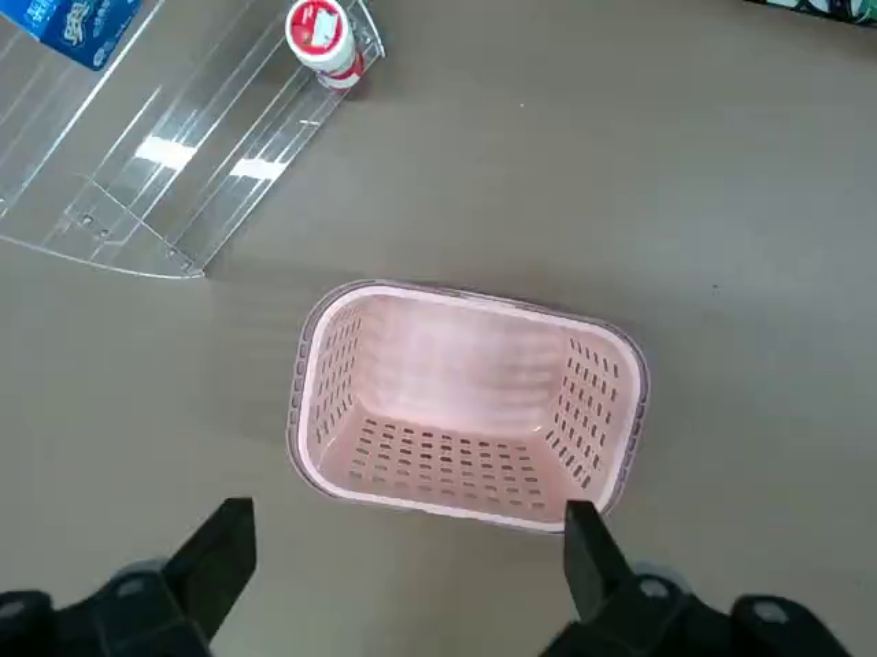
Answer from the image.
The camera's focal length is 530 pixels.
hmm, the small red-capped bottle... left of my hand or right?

left

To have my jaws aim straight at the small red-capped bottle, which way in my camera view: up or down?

up

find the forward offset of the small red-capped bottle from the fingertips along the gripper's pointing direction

about 32.4 centimetres

